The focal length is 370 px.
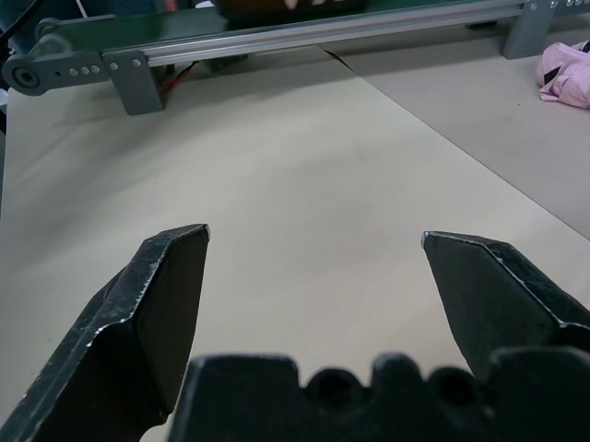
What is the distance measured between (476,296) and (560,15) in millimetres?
526

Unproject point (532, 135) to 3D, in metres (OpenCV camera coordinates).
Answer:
(0.229, -0.080, 0.340)

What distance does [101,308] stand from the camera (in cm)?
6.0

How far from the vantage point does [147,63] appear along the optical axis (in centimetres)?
38.9

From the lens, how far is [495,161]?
0.318 metres

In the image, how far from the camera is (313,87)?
1.428 ft

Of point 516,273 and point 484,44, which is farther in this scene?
point 484,44

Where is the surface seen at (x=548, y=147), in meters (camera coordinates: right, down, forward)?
(0.234, -0.066, 0.326)

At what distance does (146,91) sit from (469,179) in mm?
348

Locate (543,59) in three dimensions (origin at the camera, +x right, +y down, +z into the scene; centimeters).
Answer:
(26.5, -16.9, 37.6)

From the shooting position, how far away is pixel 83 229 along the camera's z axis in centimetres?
29.3

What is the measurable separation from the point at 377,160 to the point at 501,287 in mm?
272

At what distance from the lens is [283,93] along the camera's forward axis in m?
0.431

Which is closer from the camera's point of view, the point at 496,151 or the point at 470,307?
the point at 470,307

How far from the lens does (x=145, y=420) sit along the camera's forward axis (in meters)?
0.065

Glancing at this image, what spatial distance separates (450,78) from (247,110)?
243 mm

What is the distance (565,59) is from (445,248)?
1.230ft

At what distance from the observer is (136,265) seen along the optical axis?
0.225 ft

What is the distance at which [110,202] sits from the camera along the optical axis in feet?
1.035

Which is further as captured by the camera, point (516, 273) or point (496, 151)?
point (496, 151)

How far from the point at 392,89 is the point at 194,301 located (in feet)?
1.317

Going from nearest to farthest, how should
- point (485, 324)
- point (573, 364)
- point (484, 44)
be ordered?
point (573, 364), point (485, 324), point (484, 44)

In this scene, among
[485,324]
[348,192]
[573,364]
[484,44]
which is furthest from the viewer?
[484,44]
